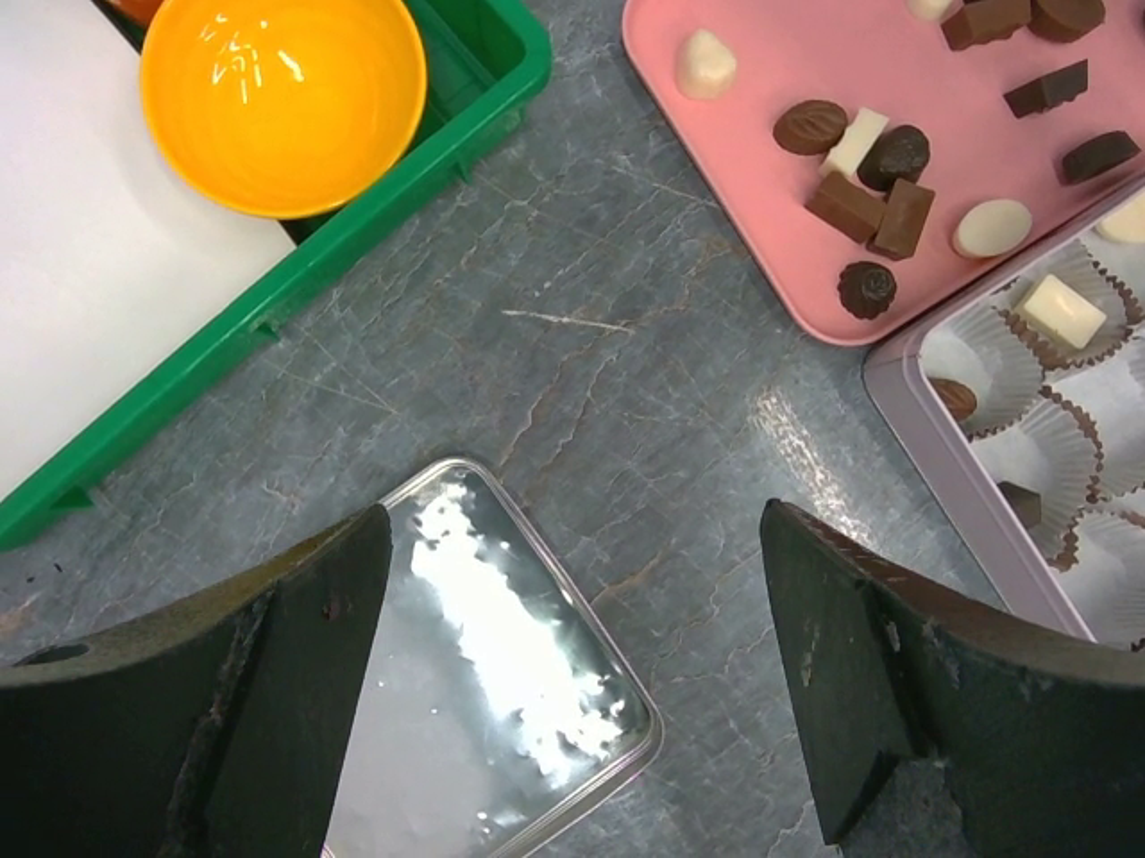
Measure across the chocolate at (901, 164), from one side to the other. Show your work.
Physical span: about 2.7 cm
Edges: (874, 145), (918, 176)
Span in the image = sqrt((918 - 874)^2 + (176 - 145)^2) = 54 px
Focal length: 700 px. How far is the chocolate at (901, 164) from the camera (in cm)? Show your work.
Distance from the camera = focal length * physical span / span in the image = 700 * 2.7 / 54 = 35.0 cm
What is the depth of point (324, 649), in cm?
11.1
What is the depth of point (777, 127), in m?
0.357
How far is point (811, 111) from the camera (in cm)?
35.0
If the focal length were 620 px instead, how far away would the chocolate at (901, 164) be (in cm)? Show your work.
Distance from the camera = focal length * physical span / span in the image = 620 * 2.7 / 54 = 31.0 cm
